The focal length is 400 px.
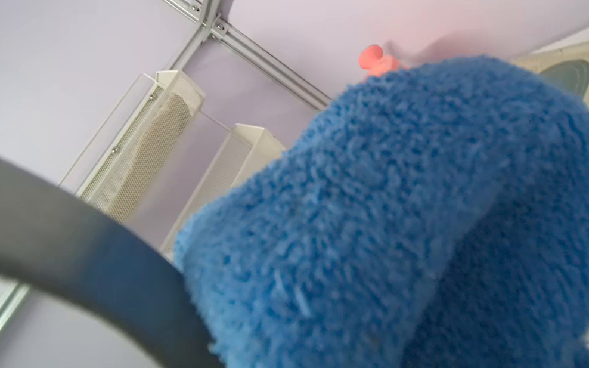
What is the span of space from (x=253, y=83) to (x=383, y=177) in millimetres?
819

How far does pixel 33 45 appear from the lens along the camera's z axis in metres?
0.721

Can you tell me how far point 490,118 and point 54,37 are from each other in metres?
0.861

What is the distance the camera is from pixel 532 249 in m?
0.080

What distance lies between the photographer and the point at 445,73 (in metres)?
0.075

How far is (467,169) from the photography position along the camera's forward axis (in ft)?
0.223

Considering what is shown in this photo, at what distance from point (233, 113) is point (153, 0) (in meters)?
0.274

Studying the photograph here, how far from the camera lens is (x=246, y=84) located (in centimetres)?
84.6

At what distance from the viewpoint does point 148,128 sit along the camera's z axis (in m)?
0.633

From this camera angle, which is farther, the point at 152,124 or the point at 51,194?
the point at 152,124

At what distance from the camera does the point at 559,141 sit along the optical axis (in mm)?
72

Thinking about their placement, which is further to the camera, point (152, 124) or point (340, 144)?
point (152, 124)

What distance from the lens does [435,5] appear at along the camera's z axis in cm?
49.5

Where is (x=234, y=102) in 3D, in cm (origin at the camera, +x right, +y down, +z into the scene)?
(-12.7, -16.5, 83.6)

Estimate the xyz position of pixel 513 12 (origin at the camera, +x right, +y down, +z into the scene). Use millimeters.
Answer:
(259, -190, 445)

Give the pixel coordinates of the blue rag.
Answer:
(417, 263)

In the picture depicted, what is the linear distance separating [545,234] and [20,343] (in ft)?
2.710
